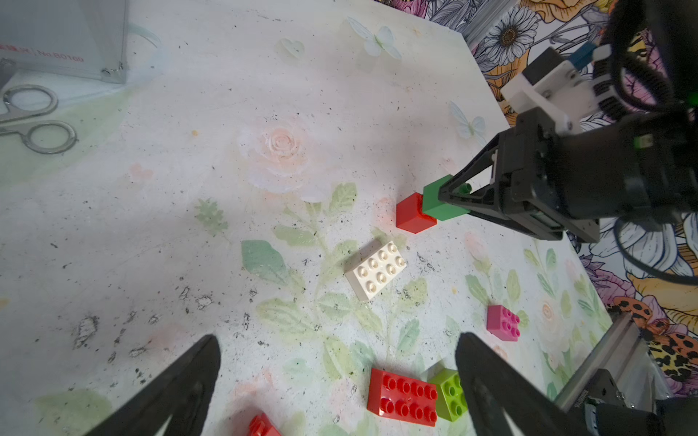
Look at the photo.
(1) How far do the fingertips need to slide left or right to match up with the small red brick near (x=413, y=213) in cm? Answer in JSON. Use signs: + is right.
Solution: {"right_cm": 8.6}
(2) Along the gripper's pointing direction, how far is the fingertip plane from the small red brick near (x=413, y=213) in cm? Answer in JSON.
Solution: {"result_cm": 19.6}
